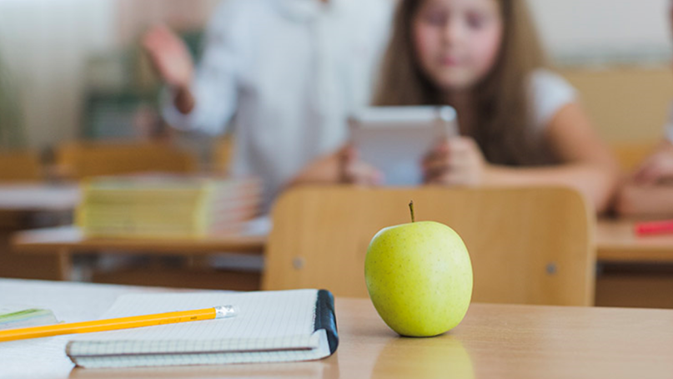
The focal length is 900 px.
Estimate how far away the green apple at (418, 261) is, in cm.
68.0
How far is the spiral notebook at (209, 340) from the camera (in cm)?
61.0
